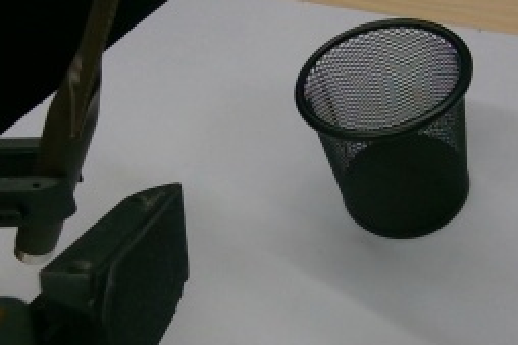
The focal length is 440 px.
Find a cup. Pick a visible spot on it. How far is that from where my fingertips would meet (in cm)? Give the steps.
Where the fingertips would meet: pixel (352, 204), depth ≈ 11.2 cm
Cup: pixel (386, 78), depth ≈ 27.8 cm
Forward = object depth - fingertip depth = 27.8 - 11.2 = 16.6 cm
Right of the fingertips ≈ 3.5 cm
Down from the fingertips ≈ -6.9 cm
Distance = √(forward² + right² + down²) = √(16.6² + 3.5² + (-6.9)²) = 18.3 cm
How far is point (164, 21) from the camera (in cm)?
53.4
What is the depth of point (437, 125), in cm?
20.4
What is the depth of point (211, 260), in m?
0.303
